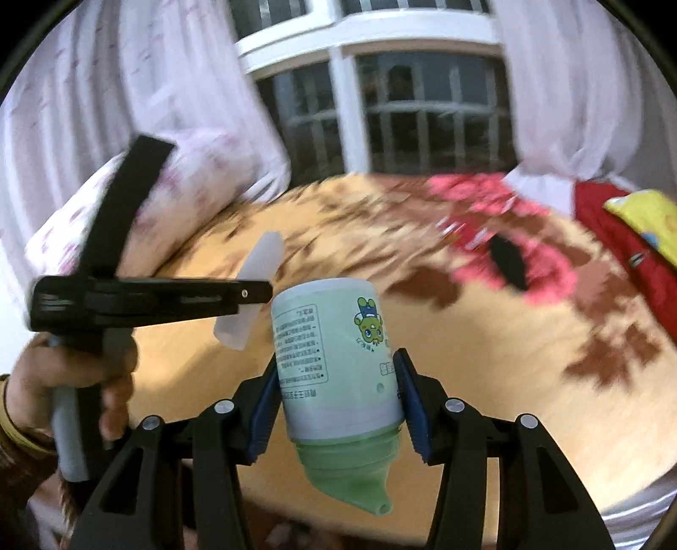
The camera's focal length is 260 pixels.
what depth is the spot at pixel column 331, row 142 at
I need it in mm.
~730 mm

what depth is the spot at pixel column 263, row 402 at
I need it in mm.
~81 mm

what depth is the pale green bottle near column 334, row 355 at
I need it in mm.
~78 mm

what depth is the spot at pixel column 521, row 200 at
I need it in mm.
~453 mm

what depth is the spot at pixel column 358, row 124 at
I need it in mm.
~566 mm

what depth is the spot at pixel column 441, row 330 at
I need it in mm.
~262 mm

